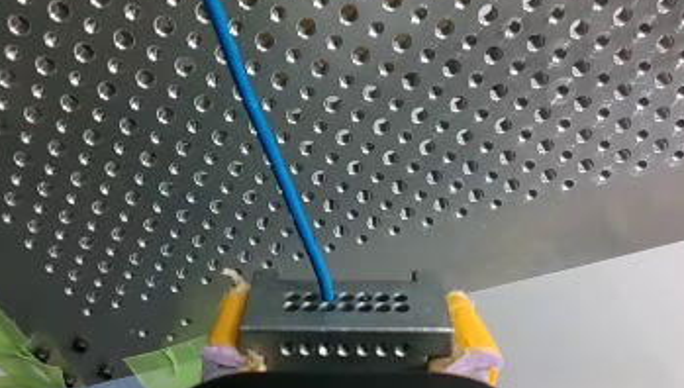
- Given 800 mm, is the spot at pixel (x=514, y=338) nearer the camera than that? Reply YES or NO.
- YES
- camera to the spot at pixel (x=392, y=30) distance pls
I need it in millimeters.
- 263 mm
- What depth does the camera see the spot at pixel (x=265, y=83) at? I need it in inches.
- 10.9 in
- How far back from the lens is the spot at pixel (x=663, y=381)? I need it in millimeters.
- 437 mm
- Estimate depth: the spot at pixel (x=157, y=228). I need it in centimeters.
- 32.9 cm
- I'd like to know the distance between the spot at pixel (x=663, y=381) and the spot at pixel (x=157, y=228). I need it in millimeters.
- 379 mm
